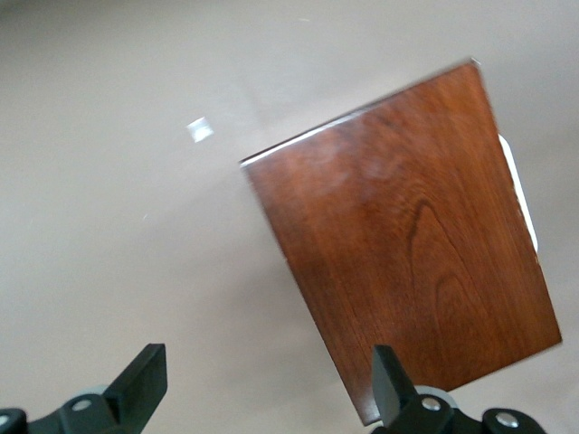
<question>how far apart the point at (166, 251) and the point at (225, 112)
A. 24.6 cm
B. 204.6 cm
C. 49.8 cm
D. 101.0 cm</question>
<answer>A</answer>
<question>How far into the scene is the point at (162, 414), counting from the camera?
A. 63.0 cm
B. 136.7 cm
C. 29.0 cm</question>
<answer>A</answer>
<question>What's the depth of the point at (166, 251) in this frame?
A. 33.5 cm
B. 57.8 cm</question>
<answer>B</answer>
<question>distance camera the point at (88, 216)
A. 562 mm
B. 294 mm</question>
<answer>A</answer>
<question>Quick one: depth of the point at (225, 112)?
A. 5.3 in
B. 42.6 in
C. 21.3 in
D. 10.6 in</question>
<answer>C</answer>
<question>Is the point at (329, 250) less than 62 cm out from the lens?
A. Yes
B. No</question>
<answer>A</answer>
